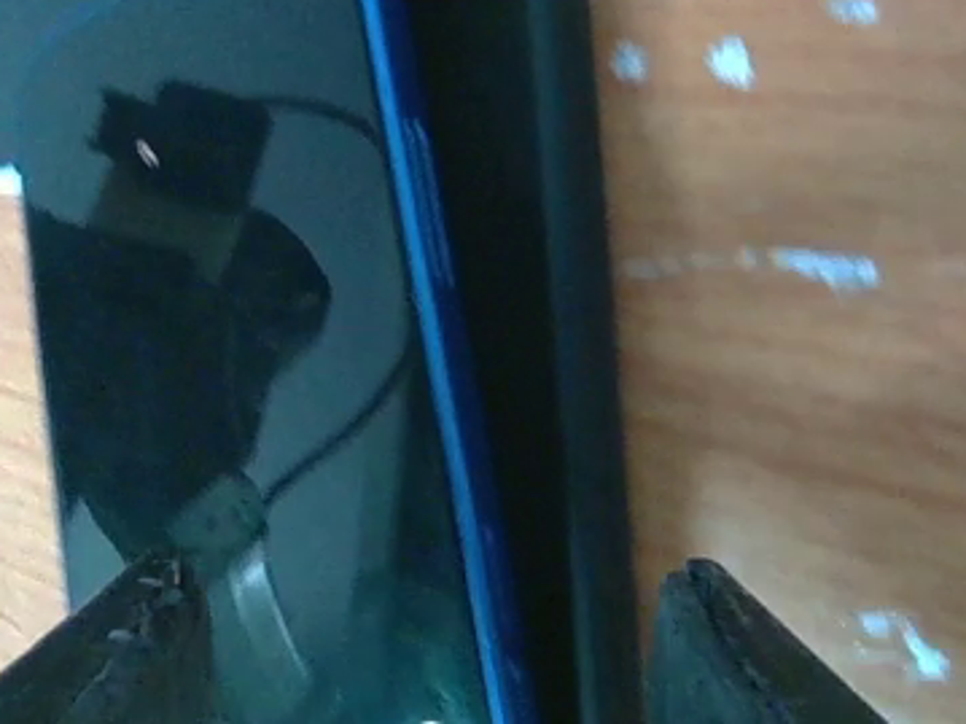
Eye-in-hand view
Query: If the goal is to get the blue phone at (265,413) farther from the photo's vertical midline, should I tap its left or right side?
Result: right
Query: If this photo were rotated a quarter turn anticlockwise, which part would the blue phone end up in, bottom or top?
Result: bottom
